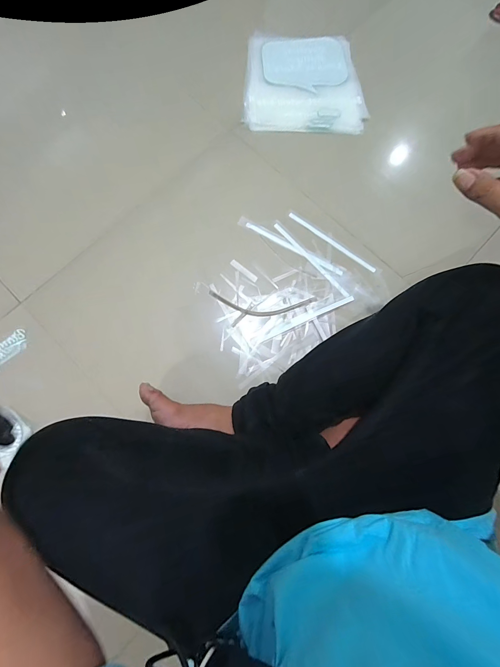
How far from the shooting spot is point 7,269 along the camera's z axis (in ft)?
2.095

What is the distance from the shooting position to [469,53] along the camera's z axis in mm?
909

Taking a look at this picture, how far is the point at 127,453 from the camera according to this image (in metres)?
0.413

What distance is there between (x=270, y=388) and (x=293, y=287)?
24.0cm

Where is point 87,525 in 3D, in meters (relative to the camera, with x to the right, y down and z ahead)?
(-0.193, 0.228, 0.370)

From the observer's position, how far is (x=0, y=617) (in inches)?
10.44

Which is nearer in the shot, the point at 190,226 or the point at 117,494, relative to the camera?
the point at 117,494

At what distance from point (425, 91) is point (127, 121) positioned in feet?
3.372

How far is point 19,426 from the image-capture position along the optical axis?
565 mm

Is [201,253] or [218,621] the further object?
[201,253]

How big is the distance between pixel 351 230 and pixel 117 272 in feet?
1.688

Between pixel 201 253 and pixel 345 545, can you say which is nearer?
pixel 345 545

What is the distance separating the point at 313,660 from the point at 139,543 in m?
0.230

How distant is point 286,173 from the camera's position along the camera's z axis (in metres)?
0.718

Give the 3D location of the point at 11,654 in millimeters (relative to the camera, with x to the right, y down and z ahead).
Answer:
(-202, 272, 263)

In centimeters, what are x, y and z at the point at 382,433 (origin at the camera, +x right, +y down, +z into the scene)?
(17.3, 13.0, 40.6)

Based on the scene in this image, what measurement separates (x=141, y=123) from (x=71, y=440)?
68.4 centimetres

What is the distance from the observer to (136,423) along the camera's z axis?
1.407 ft

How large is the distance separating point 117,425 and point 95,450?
3.8cm

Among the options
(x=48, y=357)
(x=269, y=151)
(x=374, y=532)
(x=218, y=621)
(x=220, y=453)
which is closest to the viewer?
(x=374, y=532)

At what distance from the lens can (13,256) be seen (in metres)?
0.647

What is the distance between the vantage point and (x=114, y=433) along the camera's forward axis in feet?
1.355

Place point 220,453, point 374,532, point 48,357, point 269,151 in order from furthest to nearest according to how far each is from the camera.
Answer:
point 269,151
point 48,357
point 220,453
point 374,532
